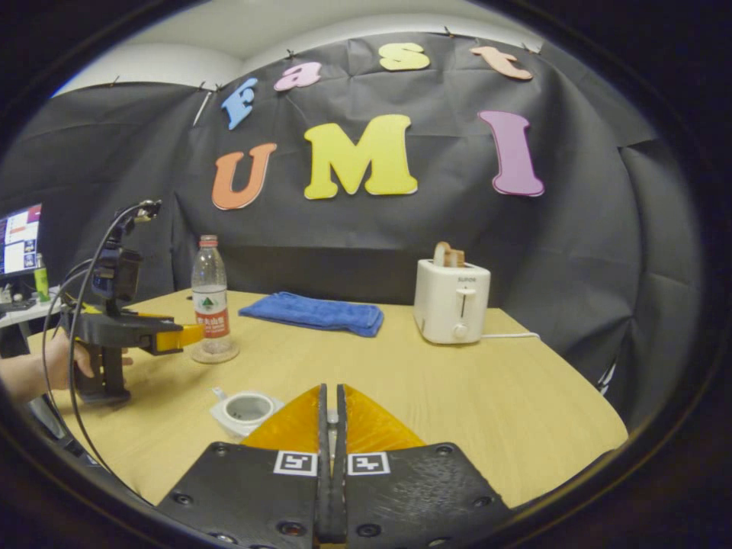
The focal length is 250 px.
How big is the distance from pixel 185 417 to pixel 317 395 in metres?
0.212

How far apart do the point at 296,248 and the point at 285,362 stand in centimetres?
45.8

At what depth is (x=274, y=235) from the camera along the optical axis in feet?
2.427

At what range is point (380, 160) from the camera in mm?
628

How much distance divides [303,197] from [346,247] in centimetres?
23.1

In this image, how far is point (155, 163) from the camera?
67.5cm

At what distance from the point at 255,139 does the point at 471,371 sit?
1.051 meters

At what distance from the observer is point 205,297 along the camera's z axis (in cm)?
32.8

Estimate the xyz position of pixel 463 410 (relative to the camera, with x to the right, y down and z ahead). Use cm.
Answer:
(12.6, 18.5, 23.7)

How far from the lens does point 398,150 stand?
605 millimetres

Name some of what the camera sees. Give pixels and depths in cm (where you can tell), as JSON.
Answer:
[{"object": "bottle", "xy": [210, 301], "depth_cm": 33.3}, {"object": "monitor", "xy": [13, 239]}, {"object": "teapot lid", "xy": [332, 416]}, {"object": "white teapot", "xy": [245, 412], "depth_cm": 17.4}]

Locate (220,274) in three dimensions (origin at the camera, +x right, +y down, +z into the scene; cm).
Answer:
(-23.7, -0.2, 34.8)

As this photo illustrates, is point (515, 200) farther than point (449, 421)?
Yes

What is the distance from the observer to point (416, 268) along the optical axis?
653 millimetres

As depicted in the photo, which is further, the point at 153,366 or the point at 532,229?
the point at 532,229

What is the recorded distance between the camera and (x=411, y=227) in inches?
24.85

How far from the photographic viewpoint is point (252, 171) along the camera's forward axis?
2.441 feet

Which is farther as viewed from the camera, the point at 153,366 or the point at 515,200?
the point at 515,200
